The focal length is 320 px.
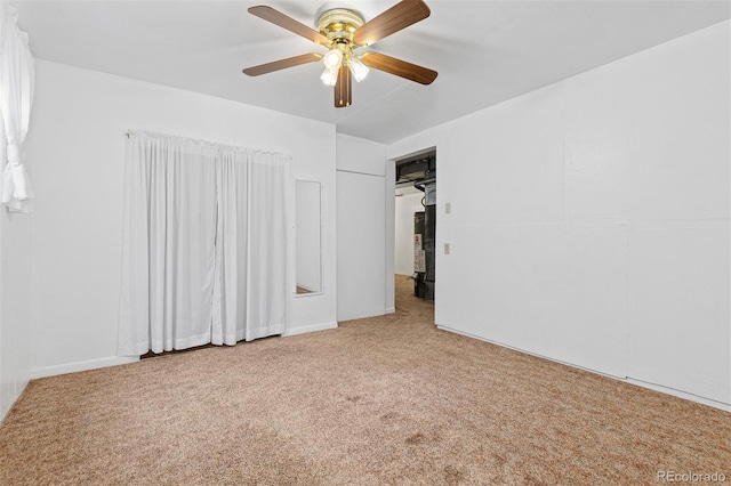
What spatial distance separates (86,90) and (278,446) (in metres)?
3.31

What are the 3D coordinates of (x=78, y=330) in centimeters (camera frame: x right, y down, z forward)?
(-247, 75, 279)

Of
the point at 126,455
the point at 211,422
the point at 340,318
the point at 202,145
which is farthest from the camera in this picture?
the point at 340,318

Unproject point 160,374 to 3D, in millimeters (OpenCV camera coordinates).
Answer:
(-1720, 1107, 2725)

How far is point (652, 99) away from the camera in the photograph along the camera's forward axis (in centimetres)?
249

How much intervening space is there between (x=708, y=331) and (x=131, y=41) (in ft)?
15.3

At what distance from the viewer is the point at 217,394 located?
2389 millimetres

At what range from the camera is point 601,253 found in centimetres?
277

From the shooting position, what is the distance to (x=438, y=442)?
1828mm

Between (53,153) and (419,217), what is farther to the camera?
(419,217)

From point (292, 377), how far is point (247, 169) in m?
2.24

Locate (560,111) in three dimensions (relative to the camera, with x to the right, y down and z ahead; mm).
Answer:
(1832, -1241, 3055)

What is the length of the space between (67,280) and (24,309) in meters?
0.35

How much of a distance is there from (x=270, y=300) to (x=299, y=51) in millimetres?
2554

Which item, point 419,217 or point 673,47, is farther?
point 419,217

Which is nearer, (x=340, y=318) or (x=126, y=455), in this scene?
(x=126, y=455)

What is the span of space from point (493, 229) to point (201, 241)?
3.13 meters

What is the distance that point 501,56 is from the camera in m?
2.62

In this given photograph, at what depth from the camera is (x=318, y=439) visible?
1.85 m

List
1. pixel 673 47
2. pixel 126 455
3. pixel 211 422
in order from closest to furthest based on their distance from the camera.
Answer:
1. pixel 126 455
2. pixel 211 422
3. pixel 673 47

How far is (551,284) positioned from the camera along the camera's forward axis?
10.3 ft

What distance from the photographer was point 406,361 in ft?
10.1

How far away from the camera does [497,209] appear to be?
11.8 ft
